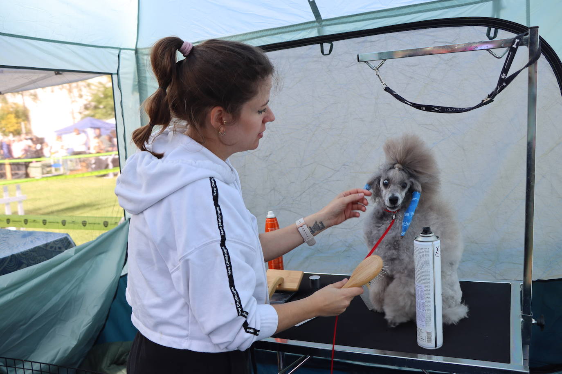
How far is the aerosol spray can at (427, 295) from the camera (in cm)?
89.5
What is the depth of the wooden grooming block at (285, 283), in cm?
128.2
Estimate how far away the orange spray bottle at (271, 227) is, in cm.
146.8
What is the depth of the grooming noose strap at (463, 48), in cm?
94.6
